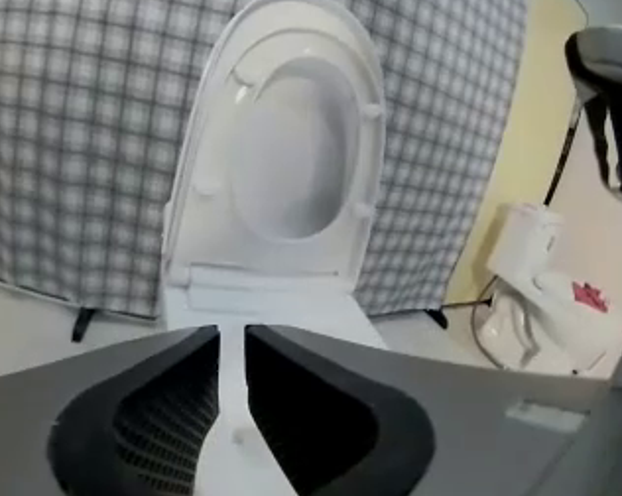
Point column 85, row 341 has a depth from the camera of 69 cm.
Point column 355, row 213 has a depth from the camera of 57 cm.
Point column 477, row 296 and point column 6, row 103 differ in depth, and the closer of them is point column 6, row 103.
